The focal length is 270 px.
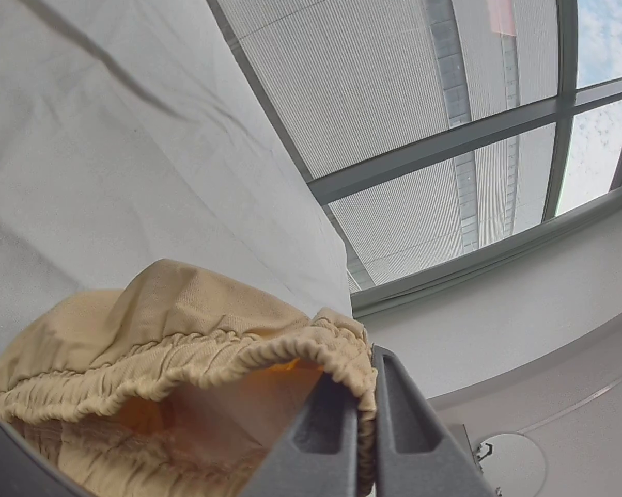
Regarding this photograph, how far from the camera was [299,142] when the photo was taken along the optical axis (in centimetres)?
128.8

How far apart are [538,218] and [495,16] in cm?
160.0

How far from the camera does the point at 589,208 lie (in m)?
1.417

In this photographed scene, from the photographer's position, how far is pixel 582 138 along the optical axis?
1.122 metres

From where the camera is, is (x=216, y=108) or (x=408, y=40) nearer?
(x=216, y=108)

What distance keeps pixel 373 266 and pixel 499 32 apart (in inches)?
64.33

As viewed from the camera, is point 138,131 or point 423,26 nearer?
point 138,131

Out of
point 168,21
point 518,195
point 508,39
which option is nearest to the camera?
point 168,21

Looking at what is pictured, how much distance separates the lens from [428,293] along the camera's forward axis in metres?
1.882

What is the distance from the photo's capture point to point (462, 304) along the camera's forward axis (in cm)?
176.2

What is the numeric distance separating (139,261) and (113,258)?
44mm

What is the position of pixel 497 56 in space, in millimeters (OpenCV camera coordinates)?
(897, -940, 899)

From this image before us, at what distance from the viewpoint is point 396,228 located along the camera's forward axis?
5.366 feet

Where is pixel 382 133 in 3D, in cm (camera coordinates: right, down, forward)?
(36.0, -59.2, 126.5)

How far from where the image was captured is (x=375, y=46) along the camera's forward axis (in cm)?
92.3

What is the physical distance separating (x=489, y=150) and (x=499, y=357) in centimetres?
135.1

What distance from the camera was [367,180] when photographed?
4.382 feet

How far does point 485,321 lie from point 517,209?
85.6cm

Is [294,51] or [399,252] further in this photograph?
[399,252]

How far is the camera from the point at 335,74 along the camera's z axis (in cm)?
102.5

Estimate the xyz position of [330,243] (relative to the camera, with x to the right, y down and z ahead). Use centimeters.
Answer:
(10.1, -2.4, 138.7)

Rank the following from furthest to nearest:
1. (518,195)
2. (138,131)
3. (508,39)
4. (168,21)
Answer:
(518,195) → (508,39) → (168,21) → (138,131)

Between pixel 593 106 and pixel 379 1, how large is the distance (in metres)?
1.448
